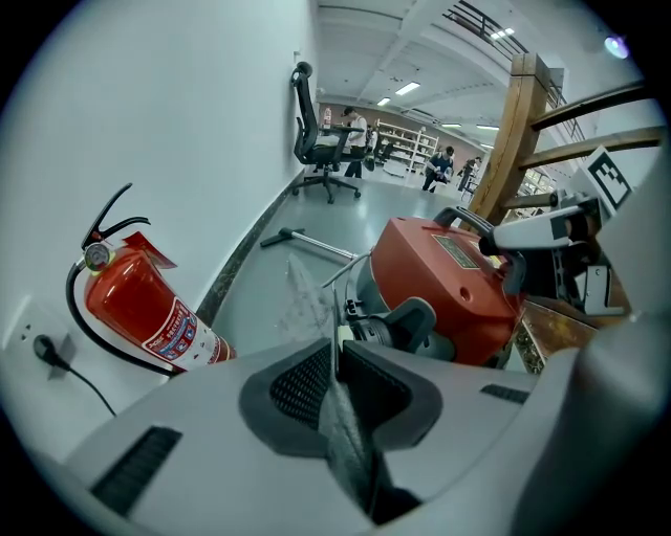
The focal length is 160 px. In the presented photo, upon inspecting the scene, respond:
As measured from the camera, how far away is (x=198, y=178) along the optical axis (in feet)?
1.136

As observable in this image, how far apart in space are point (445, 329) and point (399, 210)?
1.601 metres

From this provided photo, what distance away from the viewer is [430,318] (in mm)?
91

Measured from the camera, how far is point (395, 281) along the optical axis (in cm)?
15.6

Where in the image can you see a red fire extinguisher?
(143, 304)

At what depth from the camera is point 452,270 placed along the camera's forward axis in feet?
0.409

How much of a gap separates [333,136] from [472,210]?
3.912 feet

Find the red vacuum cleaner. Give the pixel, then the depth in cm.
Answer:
(440,283), 11.0 cm

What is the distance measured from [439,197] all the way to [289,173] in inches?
103.74

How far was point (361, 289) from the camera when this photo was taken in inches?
8.65

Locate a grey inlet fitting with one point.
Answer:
(404, 325)

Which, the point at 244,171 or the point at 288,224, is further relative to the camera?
the point at 288,224

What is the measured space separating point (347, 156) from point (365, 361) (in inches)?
57.88

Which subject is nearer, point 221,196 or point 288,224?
point 221,196

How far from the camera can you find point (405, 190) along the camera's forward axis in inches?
91.07

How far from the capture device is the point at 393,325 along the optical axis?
124 mm

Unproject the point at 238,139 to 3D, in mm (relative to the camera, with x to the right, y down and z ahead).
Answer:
(-398, -519, 488)

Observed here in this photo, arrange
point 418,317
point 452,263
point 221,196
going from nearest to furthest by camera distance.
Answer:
point 418,317
point 452,263
point 221,196

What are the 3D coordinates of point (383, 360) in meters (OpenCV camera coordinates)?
(0.026, 0.052, 0.077)

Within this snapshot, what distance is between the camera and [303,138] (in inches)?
43.19
